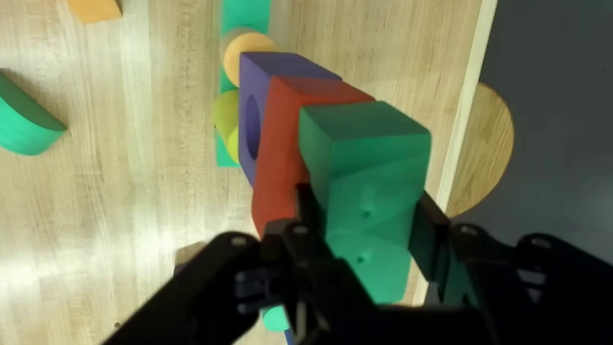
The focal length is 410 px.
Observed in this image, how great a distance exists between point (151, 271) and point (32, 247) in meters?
0.128

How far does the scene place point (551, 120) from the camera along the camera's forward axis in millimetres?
1904

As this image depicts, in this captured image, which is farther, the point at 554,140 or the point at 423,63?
the point at 554,140

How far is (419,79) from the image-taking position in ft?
1.535

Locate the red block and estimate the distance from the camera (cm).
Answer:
[288, 145], 17.2 cm

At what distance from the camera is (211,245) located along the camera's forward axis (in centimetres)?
11.5

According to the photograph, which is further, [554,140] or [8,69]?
[554,140]

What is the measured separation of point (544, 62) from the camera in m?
1.772

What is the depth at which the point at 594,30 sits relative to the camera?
177.7cm

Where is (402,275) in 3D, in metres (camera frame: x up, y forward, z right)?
(-0.040, 0.161, 0.037)

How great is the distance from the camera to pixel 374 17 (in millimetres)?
427

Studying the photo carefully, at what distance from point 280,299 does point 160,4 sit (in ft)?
1.123

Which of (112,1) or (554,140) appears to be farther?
(554,140)

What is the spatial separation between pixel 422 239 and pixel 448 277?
0.022 meters

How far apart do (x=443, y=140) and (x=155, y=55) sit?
347 mm

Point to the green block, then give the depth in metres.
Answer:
(376, 150), 0.137 metres

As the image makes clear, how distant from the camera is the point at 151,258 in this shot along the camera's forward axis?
1.534ft

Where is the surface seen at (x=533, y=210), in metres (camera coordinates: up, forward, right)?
(-0.192, 2.095, 1.139)

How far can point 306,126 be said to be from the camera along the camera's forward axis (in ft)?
0.507
